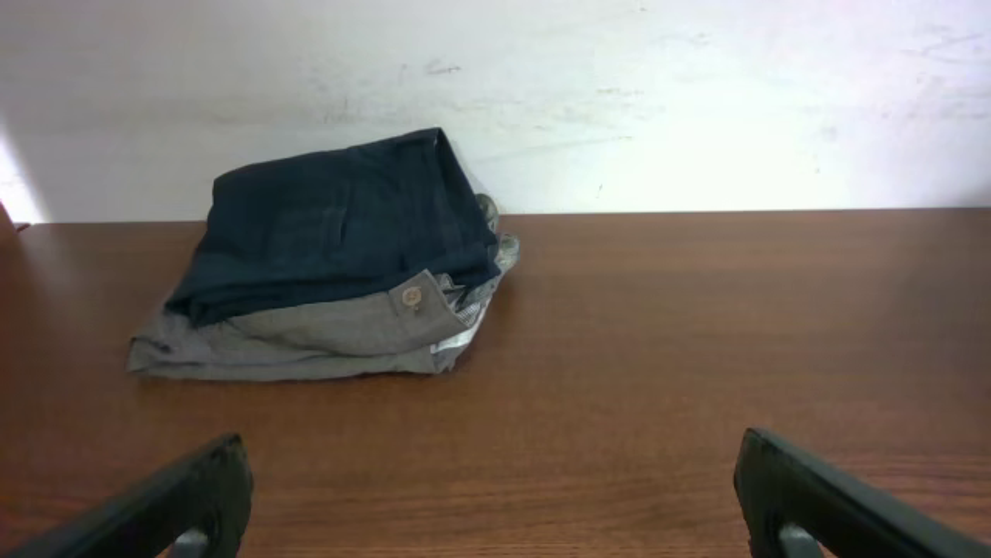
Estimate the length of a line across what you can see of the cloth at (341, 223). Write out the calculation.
Real size ≈ 23.9 cm
Edge pixels: (201, 243), (477, 205)
Apparent size = √((477 - 201)² + (243 - 205)²) = 279 px
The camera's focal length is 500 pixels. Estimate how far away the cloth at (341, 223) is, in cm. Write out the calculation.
Distance from the camera = focal length × real size / apparent size = 500 × 23.9 / 279 = 42.8 cm
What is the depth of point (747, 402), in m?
0.345
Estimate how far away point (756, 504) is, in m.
0.088
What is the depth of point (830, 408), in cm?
33.9
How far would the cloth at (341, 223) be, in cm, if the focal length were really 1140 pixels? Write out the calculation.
Distance from the camera = focal length × real size / apparent size = 1140 × 23.9 / 279 = 97.7 cm
